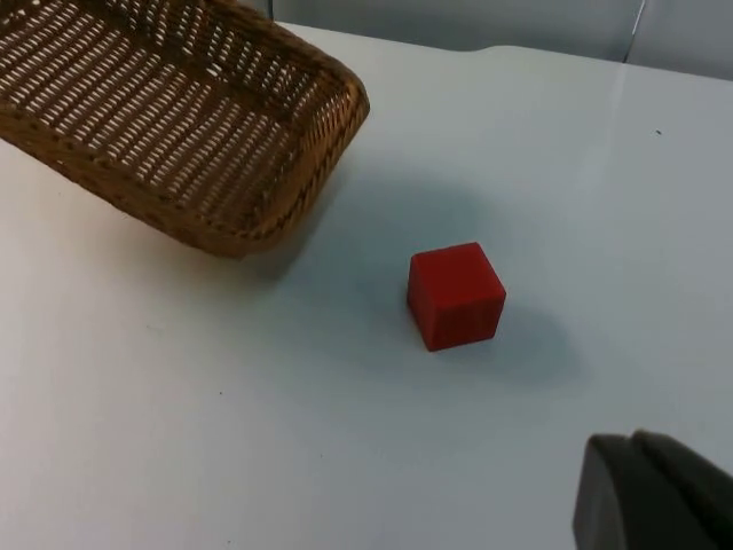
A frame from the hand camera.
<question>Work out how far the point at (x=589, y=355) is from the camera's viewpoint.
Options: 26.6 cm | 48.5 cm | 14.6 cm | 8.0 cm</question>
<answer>48.5 cm</answer>
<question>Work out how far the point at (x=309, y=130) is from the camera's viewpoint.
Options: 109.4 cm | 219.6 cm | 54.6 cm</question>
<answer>54.6 cm</answer>
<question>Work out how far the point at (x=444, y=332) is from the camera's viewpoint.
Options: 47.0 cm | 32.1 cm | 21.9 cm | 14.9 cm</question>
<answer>47.0 cm</answer>
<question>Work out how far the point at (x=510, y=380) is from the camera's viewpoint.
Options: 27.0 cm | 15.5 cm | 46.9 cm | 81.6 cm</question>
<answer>46.9 cm</answer>
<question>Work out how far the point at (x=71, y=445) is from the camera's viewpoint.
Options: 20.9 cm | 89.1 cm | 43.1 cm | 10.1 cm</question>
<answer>43.1 cm</answer>
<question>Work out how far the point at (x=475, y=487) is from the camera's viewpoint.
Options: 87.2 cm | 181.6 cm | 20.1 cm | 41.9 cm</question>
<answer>41.9 cm</answer>
